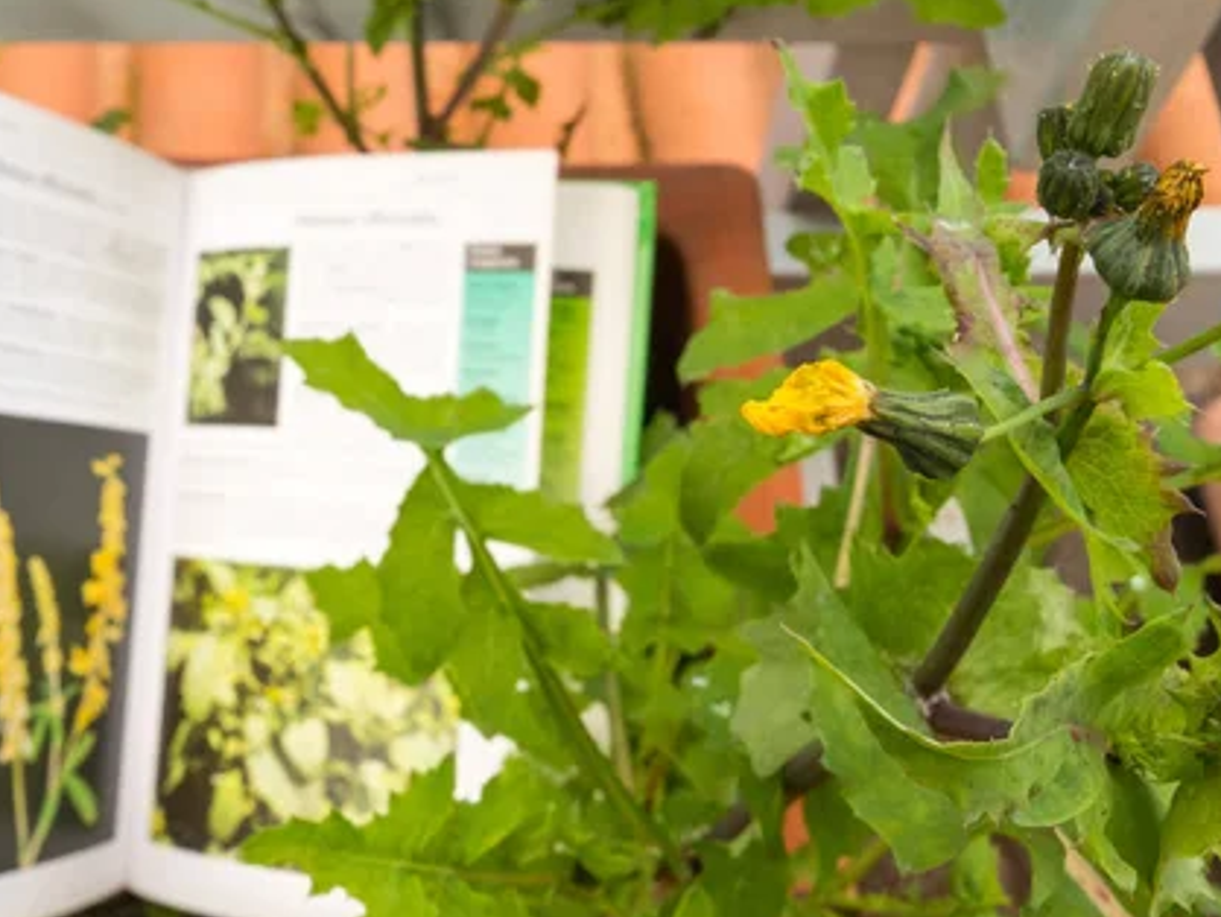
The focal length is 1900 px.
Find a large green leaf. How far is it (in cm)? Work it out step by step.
Pixel: (436, 865)
Endpoints: (240, 854), (562, 871)
Apparent span = √((562 − 240)² + (871 − 854)²) = 322 px
Real span ≈ 6.4 cm
Distance = focal length × real span ÷ apparent span = 1900 × 6.4 ÷ 322 = 37.8 cm
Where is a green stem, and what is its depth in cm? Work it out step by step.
Pixel: (1029, 492)
Endpoints: (930, 696), (1082, 246)
Apparent span = √((1082 − 930)² + (696 − 246)²) = 475 px
Real span ≈ 7.6 cm
Distance = focal length × real span ÷ apparent span = 1900 × 7.6 ÷ 475 = 30.4 cm
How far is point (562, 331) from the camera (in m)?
0.527
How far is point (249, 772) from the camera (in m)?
0.517
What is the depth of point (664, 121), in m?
0.682
